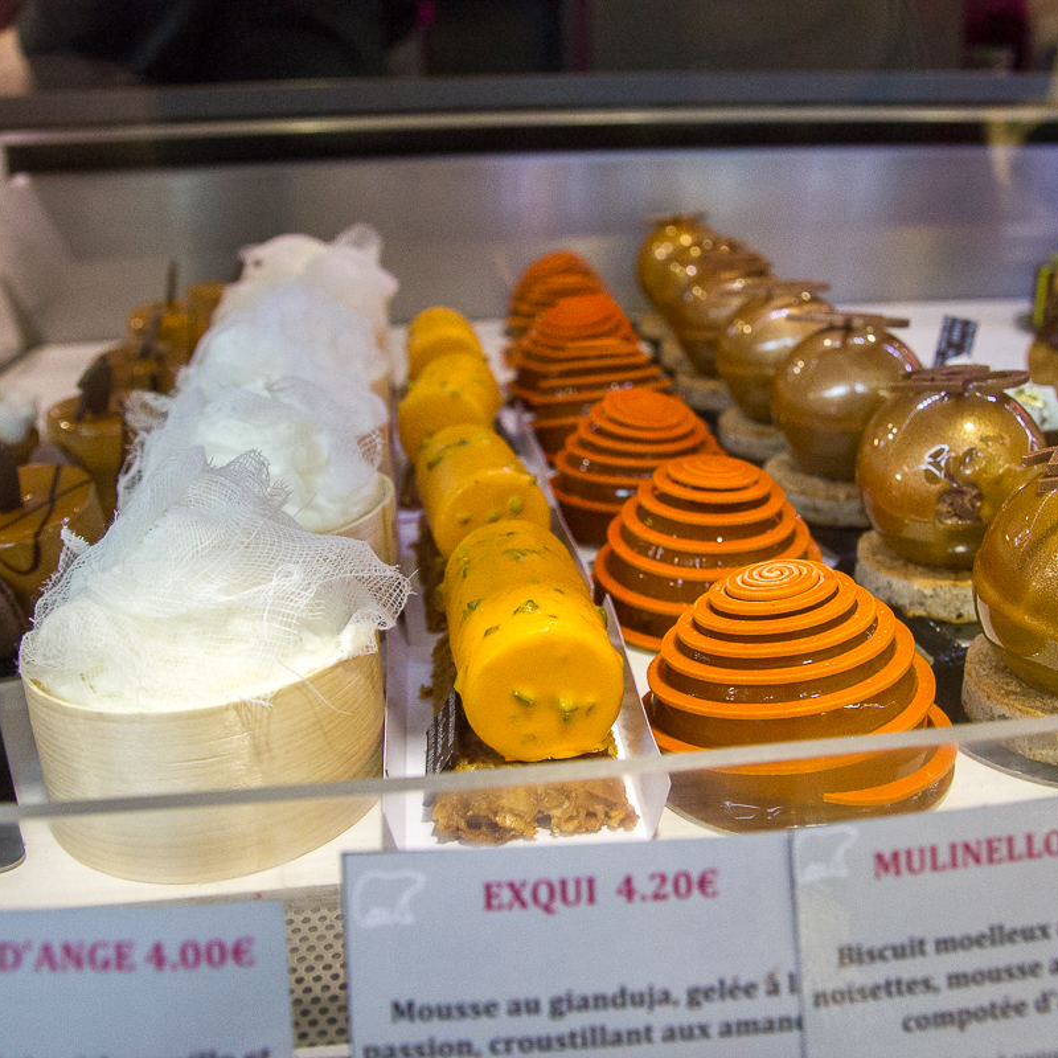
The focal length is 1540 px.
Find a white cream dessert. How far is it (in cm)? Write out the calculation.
Pixel: (208, 673)
Edges: (156, 880), (262, 458)
Size in pixels = sqrt((262 - 156)^2 + (880 - 458)^2) = 435 px
Physical size: about 9.1 cm
Depth = focal length * physical size / size in pixels = 1540 * 9.1 / 435 = 32.2 cm
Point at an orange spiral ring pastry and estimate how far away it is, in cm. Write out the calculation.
Pixel: (795, 692)
Edges: (661, 642), (950, 769)
Size in pixels = sqrt((950 - 661)^2 + (769 - 642)^2) = 316 px
Physical size: about 7.3 cm
Depth = focal length * physical size / size in pixels = 1540 * 7.3 / 316 = 35.6 cm
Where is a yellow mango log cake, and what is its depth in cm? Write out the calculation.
Pixel: (529, 646)
Edges: (488, 525), (565, 757)
Size in pixels = sqrt((565 - 488)^2 + (757 - 525)^2) = 244 px
Physical size: about 5.3 cm
Depth = focal length * physical size / size in pixels = 1540 * 5.3 / 244 = 33.5 cm
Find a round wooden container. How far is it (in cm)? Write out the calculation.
Pixel: (210, 761)
Edges: (52, 798), (382, 745)
Size in pixels = sqrt((382 - 52)^2 + (798 - 745)^2) = 334 px
Physical size: about 6.8 cm
Depth = focal length * physical size / size in pixels = 1540 * 6.8 / 334 = 31.4 cm
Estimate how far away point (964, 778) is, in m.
0.27
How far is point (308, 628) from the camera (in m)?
0.33
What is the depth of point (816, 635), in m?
0.36
